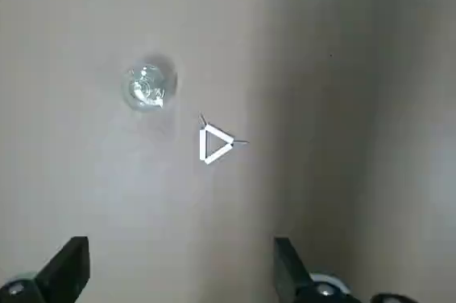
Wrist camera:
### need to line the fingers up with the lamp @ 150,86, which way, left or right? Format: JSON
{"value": "left"}

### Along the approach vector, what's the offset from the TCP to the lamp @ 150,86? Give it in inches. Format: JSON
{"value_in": 16.4}

